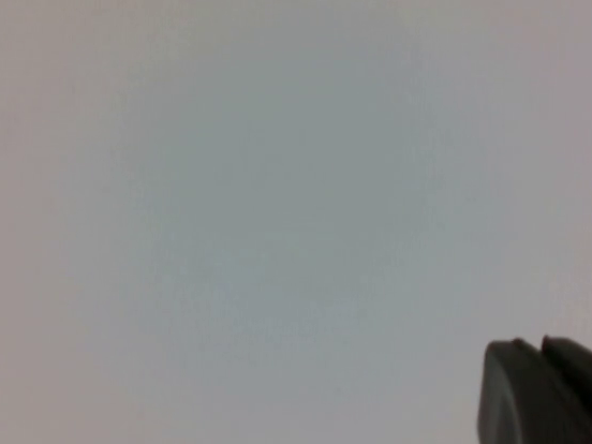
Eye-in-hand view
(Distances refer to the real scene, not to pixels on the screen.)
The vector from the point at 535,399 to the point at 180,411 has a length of 364 millimeters.
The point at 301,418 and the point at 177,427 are 81 millimeters apart.
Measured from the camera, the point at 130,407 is 424 millimeters away.
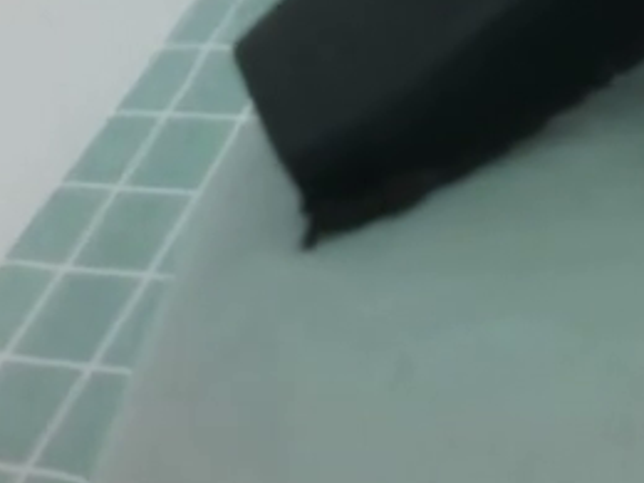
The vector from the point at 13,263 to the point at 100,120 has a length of 77 millimeters.
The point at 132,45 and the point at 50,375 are 166 millimeters apart.
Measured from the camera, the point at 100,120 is 633 millimeters away.
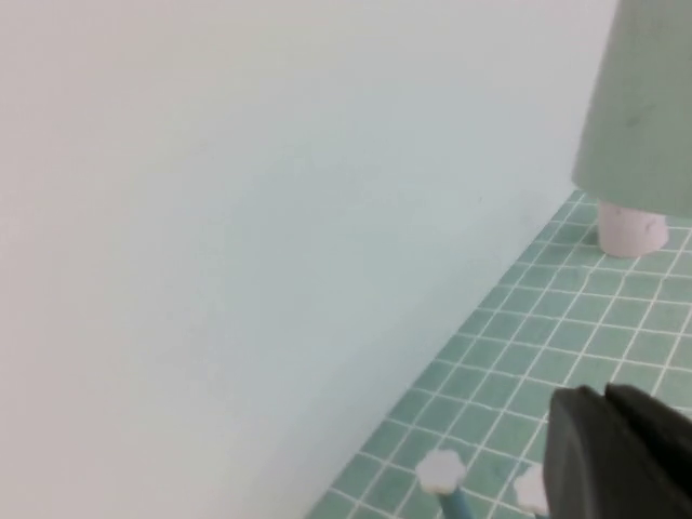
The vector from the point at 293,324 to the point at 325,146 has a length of 148 millimeters.
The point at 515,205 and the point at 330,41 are 342 millimeters apart.
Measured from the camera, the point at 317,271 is 551 millimeters away.
